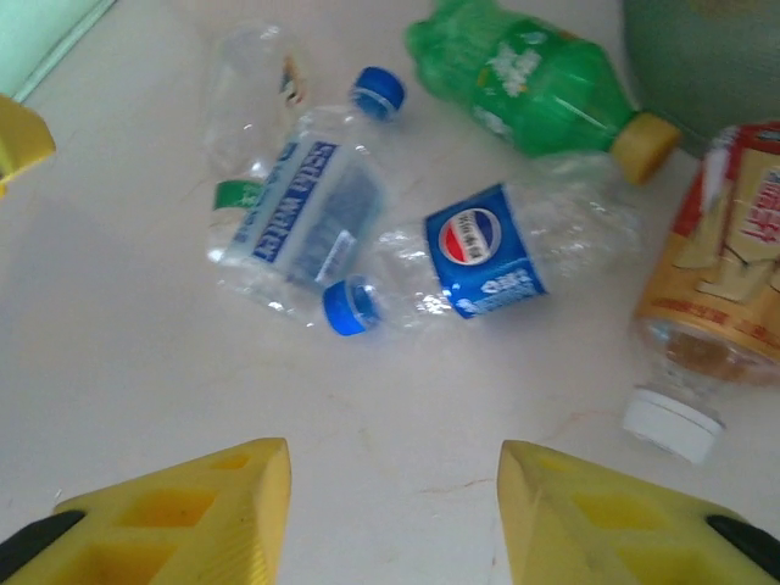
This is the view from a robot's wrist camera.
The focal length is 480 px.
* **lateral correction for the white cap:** 10.0 cm right
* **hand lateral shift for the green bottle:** 7.1 cm right
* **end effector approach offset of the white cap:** 6.8 cm
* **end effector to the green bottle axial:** 17.8 cm
